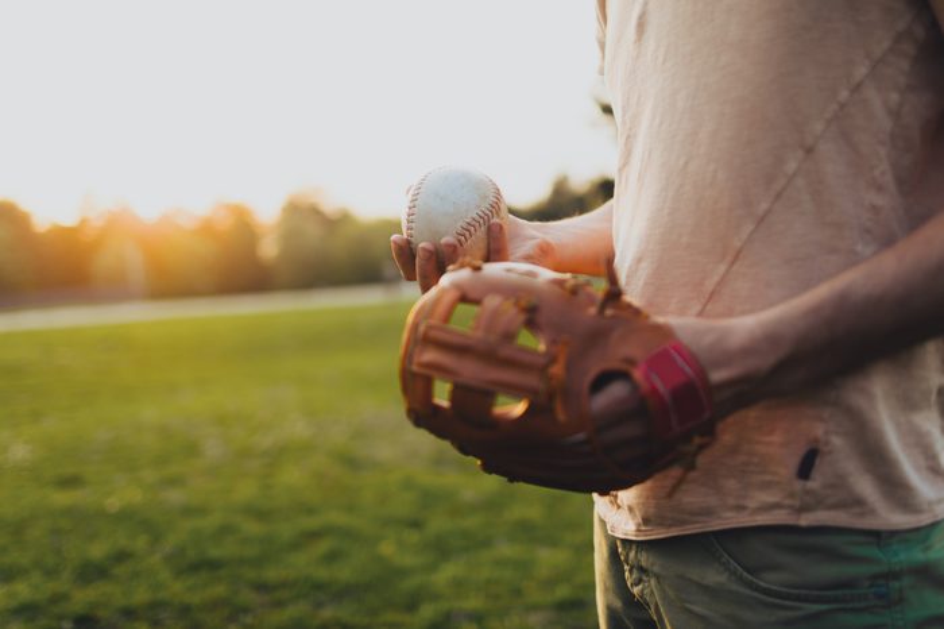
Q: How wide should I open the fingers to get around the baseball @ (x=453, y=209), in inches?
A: Maybe 2.9 inches.
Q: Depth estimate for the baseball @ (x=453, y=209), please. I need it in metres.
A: I'd estimate 1.009 metres.
